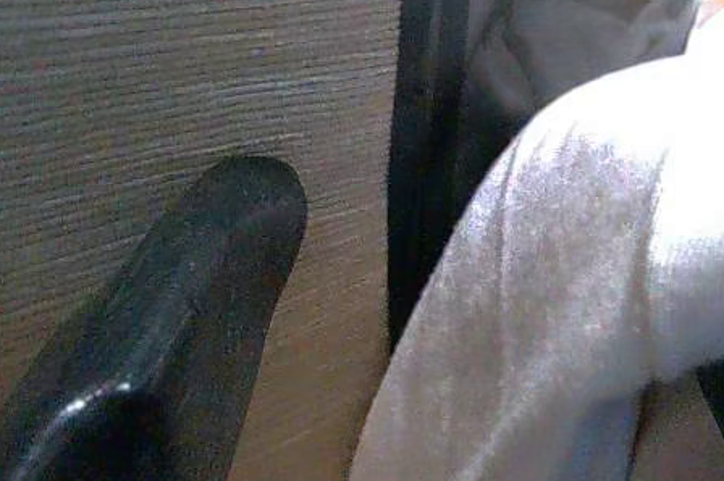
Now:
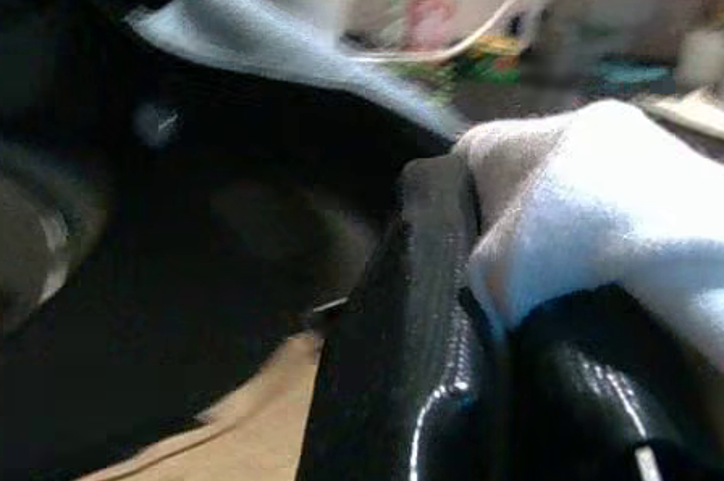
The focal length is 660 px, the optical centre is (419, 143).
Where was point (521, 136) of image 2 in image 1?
moved
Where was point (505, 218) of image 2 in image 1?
moved
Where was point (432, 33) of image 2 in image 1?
out of view
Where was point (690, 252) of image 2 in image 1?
moved
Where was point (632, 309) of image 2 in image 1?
on the gripper
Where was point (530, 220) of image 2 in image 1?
moved
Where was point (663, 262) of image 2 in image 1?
moved
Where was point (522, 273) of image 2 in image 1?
moved
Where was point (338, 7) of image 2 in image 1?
out of view
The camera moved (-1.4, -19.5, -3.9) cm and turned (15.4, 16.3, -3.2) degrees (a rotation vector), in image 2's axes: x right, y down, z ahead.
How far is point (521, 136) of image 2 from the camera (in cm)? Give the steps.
Same point in image 1: it moved, so can't triangulate
Depth ~ 8.6 cm
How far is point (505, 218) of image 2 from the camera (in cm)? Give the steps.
Same point in image 1: it moved, so can't triangulate
Depth ~ 6.9 cm
